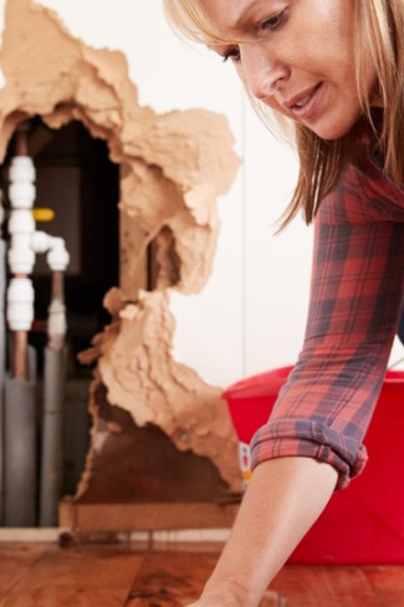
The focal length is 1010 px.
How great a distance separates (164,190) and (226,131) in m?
0.22

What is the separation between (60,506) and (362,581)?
0.86 metres

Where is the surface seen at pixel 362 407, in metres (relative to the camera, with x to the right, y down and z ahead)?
(0.21, 0.13, 1.29)

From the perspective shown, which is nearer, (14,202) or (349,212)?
(349,212)

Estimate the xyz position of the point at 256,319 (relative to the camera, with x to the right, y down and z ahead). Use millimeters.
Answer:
(136, 39, 2485)

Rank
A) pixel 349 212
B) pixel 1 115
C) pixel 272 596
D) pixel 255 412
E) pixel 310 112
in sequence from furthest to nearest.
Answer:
pixel 1 115, pixel 255 412, pixel 272 596, pixel 349 212, pixel 310 112

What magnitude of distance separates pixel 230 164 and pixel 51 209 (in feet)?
2.80

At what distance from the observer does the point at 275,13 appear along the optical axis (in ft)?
3.57

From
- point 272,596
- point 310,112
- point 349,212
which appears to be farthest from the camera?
point 272,596

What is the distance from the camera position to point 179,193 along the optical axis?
2.53 metres

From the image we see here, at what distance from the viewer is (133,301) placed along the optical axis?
2.56 m

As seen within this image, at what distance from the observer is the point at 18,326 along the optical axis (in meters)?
2.59

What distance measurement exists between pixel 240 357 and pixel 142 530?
0.49 m

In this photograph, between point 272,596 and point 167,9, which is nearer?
point 167,9

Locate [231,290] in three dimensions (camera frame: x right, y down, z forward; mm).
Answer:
(74, -32, 2495)

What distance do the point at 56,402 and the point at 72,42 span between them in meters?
0.90

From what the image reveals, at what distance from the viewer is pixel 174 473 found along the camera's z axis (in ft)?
8.23

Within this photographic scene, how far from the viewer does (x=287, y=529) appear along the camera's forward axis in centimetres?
120

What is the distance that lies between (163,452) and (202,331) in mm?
320

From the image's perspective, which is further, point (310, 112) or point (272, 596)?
point (272, 596)

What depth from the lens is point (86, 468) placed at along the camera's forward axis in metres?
2.52

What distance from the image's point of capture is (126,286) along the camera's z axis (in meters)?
2.57

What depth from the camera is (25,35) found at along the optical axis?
8.32 feet
